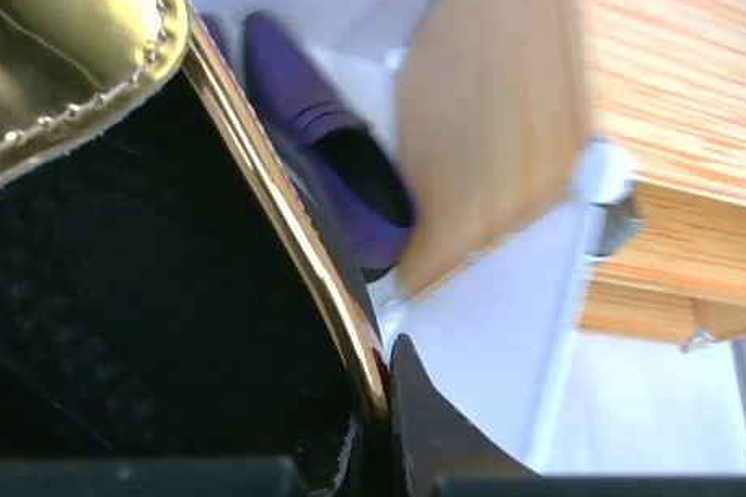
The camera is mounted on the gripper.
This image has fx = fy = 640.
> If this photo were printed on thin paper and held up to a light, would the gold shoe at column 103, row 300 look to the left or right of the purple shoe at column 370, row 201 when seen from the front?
left
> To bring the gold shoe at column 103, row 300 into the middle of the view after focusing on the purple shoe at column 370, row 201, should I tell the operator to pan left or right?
left
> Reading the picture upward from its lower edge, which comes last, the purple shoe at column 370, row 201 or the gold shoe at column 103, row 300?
the purple shoe
